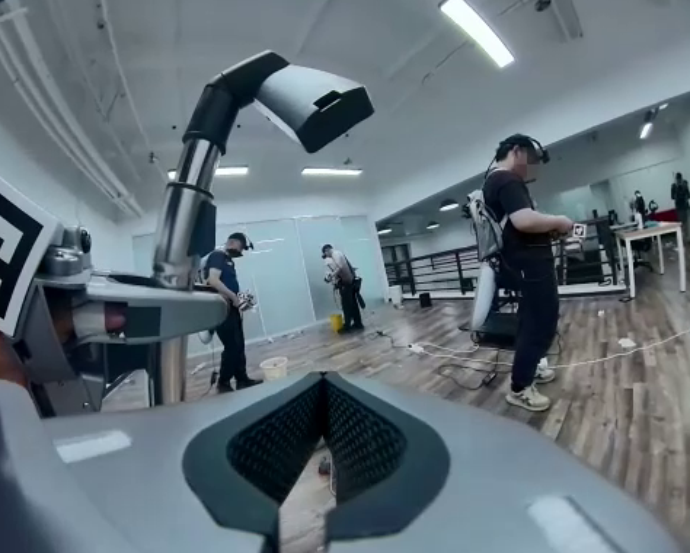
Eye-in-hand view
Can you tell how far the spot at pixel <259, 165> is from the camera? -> 4.101 m.
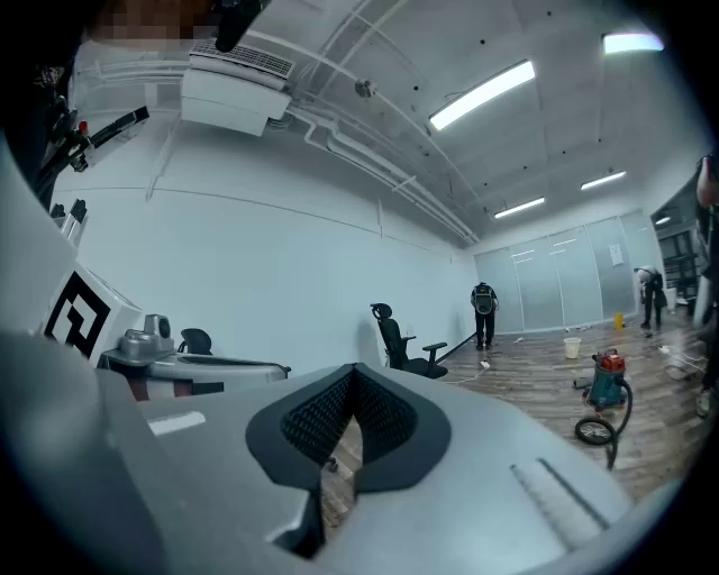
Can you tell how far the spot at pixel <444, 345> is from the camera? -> 1.403 m.
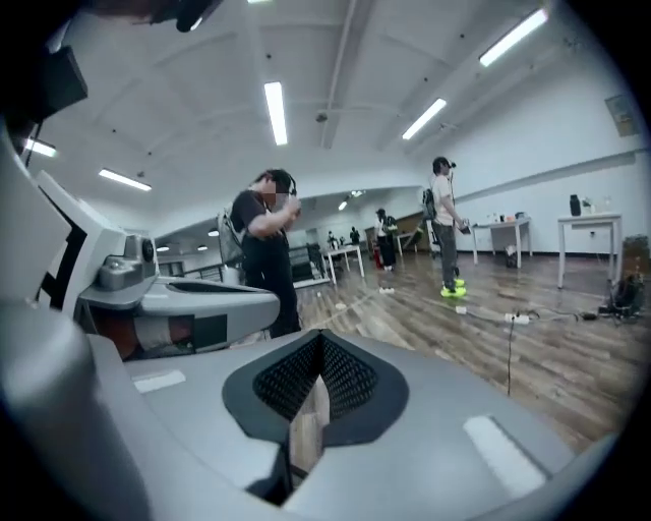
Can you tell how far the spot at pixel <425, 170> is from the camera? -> 3.675 m.
